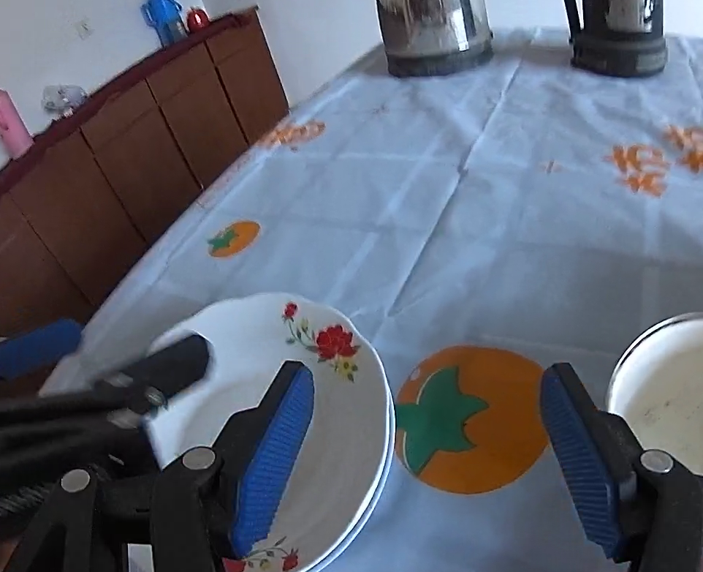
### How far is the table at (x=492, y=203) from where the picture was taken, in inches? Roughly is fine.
Roughly 13 inches.

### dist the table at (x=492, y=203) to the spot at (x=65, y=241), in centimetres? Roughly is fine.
Roughly 184 centimetres.

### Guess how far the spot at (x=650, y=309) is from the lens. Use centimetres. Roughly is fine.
Roughly 23 centimetres.

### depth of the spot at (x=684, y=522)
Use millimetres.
Roughly 52 millimetres.

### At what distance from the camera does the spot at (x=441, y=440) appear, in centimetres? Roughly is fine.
Roughly 22 centimetres.

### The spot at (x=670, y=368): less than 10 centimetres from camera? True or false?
False.

